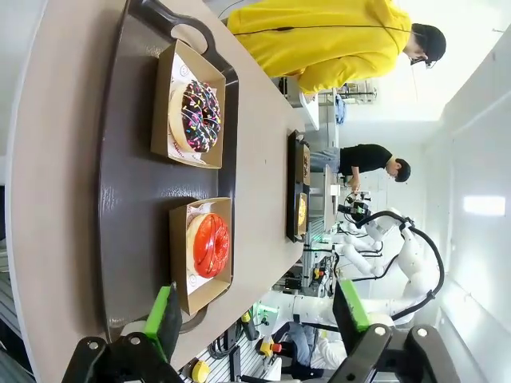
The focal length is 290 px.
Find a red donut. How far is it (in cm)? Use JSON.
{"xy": [208, 241], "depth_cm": 38.3}
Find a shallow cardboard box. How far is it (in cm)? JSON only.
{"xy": [206, 73], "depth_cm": 39.2}
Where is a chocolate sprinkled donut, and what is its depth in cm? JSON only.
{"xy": [201, 109], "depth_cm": 34.9}
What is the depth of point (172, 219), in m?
0.348
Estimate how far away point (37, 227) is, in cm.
18.7
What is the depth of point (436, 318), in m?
3.441
